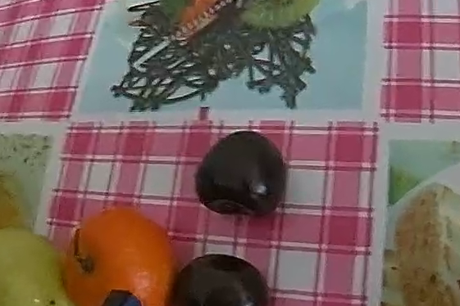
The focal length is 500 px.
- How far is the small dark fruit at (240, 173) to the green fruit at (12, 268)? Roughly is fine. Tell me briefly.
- ~3 inches
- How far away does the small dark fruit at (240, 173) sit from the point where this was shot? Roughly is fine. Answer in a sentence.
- The depth is 6 inches.
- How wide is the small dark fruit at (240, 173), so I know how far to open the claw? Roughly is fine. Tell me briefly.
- About 1 inch.
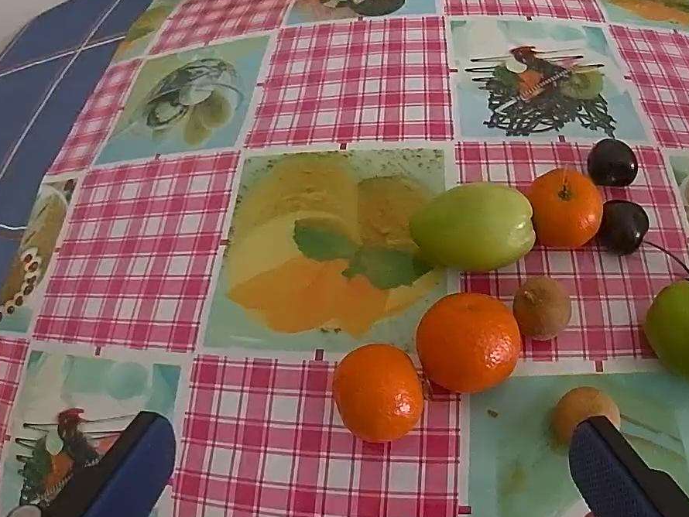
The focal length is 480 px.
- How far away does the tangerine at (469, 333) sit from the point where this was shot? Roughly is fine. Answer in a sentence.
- The depth is 7 inches.
